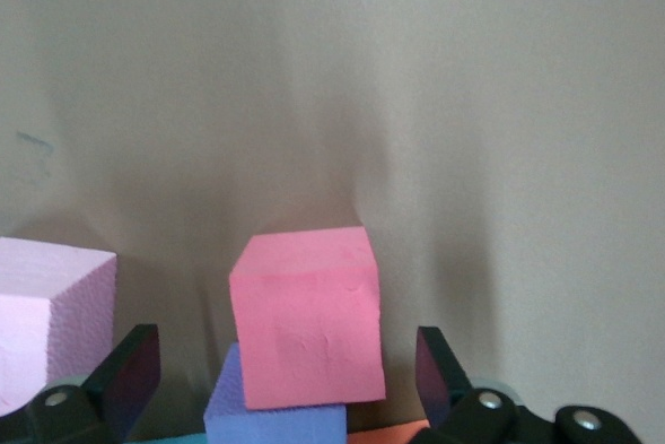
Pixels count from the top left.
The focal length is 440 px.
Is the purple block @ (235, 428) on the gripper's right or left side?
left
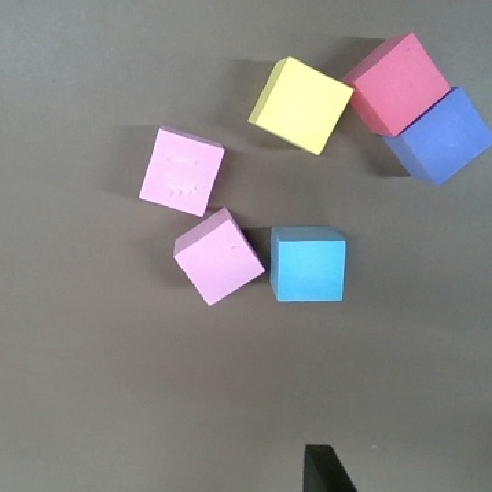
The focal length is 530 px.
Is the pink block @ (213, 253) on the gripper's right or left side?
right
